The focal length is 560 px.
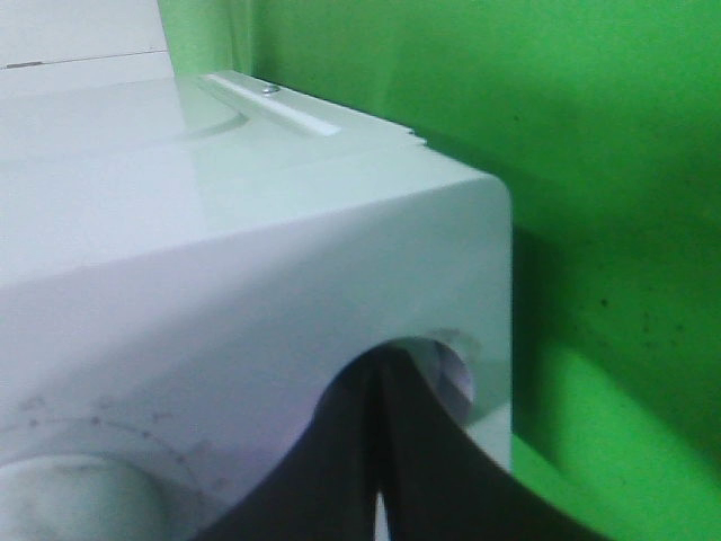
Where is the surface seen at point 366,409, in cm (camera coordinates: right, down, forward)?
(0.1, 2.7, 9.5)

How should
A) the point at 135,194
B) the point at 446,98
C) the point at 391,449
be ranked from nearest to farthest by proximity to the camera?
the point at 391,449
the point at 135,194
the point at 446,98

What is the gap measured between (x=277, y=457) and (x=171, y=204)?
4.9 centimetres

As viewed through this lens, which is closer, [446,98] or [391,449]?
[391,449]

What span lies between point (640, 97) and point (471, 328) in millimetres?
50

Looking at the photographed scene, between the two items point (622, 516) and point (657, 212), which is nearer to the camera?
point (657, 212)

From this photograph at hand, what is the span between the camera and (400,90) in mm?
168

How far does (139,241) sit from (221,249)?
0.49 inches

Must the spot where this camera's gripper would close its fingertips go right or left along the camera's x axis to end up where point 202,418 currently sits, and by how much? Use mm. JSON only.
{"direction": "left", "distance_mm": 27}

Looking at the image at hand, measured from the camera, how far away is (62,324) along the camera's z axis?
8.2 centimetres

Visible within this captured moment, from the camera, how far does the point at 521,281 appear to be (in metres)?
0.135

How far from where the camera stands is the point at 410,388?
10.0 centimetres

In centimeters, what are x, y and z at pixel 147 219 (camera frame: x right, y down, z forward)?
(-3.6, -0.5, 9.6)

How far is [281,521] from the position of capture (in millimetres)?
61

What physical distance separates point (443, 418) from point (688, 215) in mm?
52

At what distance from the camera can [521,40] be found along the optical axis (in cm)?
11.9

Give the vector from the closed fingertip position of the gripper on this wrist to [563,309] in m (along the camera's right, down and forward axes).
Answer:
(0.044, -0.018, 0.004)

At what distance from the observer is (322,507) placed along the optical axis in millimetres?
64

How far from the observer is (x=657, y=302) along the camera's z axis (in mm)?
101

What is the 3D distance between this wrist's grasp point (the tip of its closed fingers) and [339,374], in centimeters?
1.9

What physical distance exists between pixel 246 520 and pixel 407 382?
0.048 m

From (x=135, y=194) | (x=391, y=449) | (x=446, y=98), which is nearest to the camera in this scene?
(x=391, y=449)

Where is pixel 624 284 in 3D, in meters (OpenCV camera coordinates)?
(0.050, 0.007, 0.107)

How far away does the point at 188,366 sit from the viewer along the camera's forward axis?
0.091 m

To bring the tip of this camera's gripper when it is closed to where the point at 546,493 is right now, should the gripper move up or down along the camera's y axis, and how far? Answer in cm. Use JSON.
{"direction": "down", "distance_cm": 3.1}

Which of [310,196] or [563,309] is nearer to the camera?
[310,196]

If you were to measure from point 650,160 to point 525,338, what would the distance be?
0.056m
